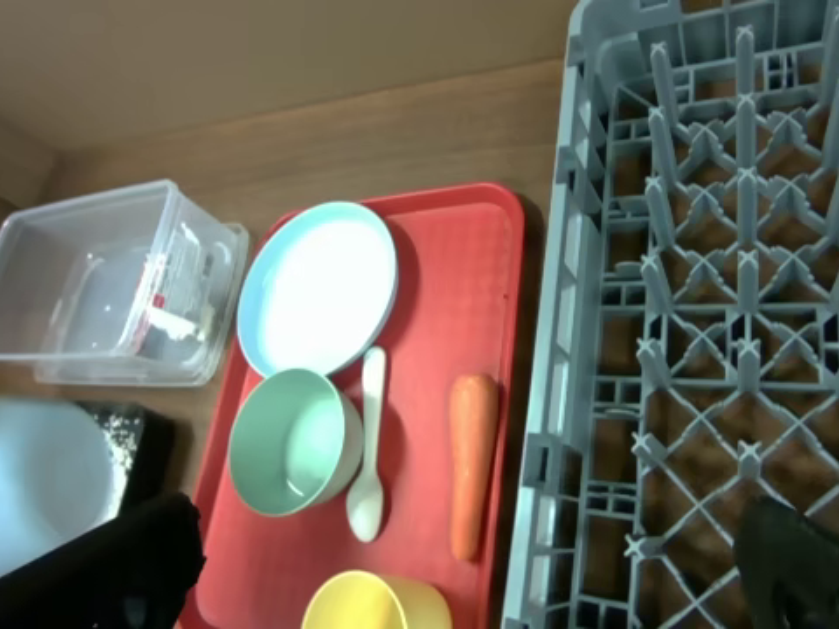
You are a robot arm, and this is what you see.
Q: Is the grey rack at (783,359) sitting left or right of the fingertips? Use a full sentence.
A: Relative to my fingers, the grey rack at (783,359) is on my right.
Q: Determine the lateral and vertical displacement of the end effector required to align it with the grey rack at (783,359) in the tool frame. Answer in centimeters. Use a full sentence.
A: The gripper should go 19.7 cm to the right and 10.1 cm down.
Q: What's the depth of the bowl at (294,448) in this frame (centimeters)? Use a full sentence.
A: Along the camera's viewing axis, the bowl at (294,448) is 50.0 cm out.
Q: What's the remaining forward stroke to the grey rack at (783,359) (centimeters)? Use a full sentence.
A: The approach-axis offset between the TCP and the grey rack at (783,359) is 23.8 cm.
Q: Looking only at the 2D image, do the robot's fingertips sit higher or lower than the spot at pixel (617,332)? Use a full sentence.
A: The robot's fingertips are lower in the 2D image.
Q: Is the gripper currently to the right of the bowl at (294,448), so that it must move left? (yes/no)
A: Yes.
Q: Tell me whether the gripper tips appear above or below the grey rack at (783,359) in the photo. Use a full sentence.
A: The gripper tips appear below the grey rack at (783,359) in the photo.
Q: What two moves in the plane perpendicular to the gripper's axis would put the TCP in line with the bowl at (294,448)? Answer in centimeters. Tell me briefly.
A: Shift 15.4 cm to the left and 24.5 cm down.
